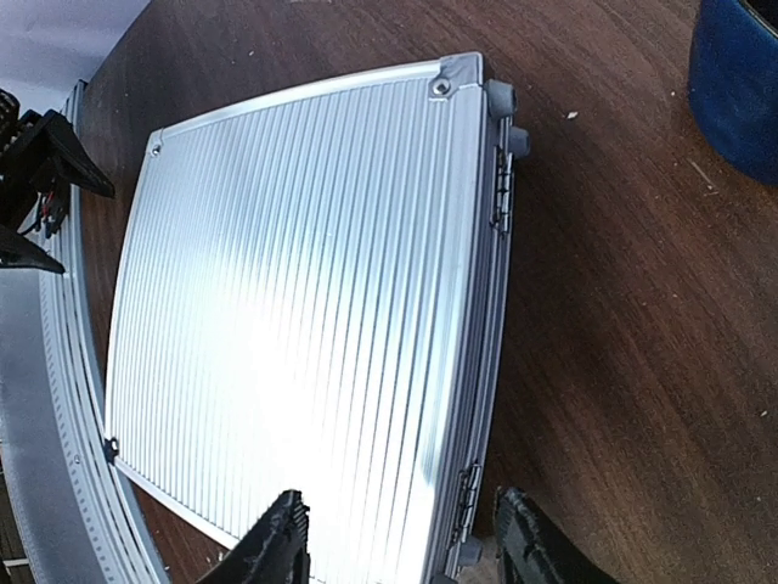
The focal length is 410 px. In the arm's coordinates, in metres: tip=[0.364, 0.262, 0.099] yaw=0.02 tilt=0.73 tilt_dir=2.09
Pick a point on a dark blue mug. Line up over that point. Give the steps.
Dark blue mug: pixel (738, 136)
Spot straight below the gripper: (430, 488)
Gap right in the image ≈ 0.123 m
Gap up in the image ≈ 0.116 m
Image right, in the arm's axes = (cos(yaw), sin(yaw)) = (cos(0.02), sin(0.02)) = (1.000, 0.020)
Image up, in the arm's axes = (-sin(yaw), cos(yaw)) = (-0.020, 1.000)
Move = gap right × image right + gap up × image up = 0.123 × (1.000, 0.020) + 0.116 × (-0.020, 1.000) = (0.121, 0.118) m
Goal = tip + move = (0.364, 0.262) + (0.121, 0.118) = (0.485, 0.380) m
Length of the move = √(0.121² + 0.118²) = 0.169 m
Lined up before the move (within 0.02 m)? 0.169 ≥ 0.02, so no
